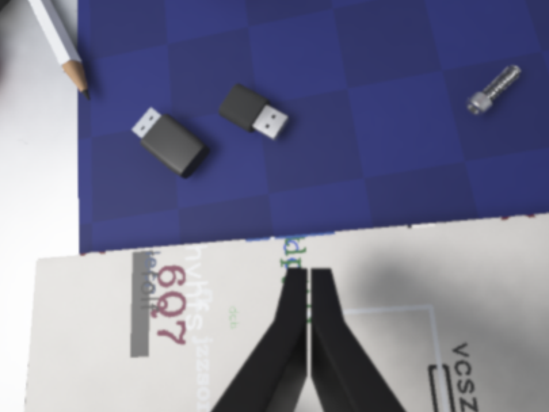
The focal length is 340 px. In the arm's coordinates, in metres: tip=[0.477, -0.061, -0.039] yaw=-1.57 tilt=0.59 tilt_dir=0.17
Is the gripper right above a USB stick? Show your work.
USB stick: at (252, 111)
Where the gripper would land: (316, 285)
Offset right in the image ≈ -0.030 m
Offset up in the image ≈ 0.075 m
Image right, in the arm's axes = (cos(yaw), sin(yaw)) = (cos(-1.57), sin(-1.57)) = (0.001, -1.000)
Image up, in the arm's axes = (-sin(yaw), cos(yaw)) = (1.000, 0.001)
Move = offset right * image right + offset up * image up = -0.030 * (0.001, -1.000) + 0.075 * (1.000, 0.001) = (0.075, 0.030) m
Target = tip + move = (0.477, -0.061) + (0.075, 0.030) = (0.552, -0.031) m
Distance to move = sqrt(0.075^2 + 0.030^2) = 0.081 m
Lined up (within 0.02 m)? 0.081 >= 0.02, so no
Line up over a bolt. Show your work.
Bolt: at (491, 92)
Where the gripper would land: (316, 285)
Offset right in the image ≈ 0.074 m
Offset up in the image ≈ 0.079 m
Image right, in the arm's axes = (cos(yaw), sin(yaw)) = (cos(-1.57), sin(-1.57)) = (0.001, -1.000)
Image up, in the arm's axes = (-sin(yaw), cos(yaw)) = (1.000, 0.001)
Move = offset right * image right + offset up * image up = 0.074 * (0.001, -1.000) + 0.079 * (1.000, 0.001) = (0.079, -0.074) m
Target = tip + move = (0.477, -0.061) + (0.079, -0.074) = (0.556, -0.135) m
Distance to move = sqrt(0.079^2 + (-0.074)^2) = 0.108 m
Lined up before moving (within 0.02 m)? 0.108 >= 0.02, so no
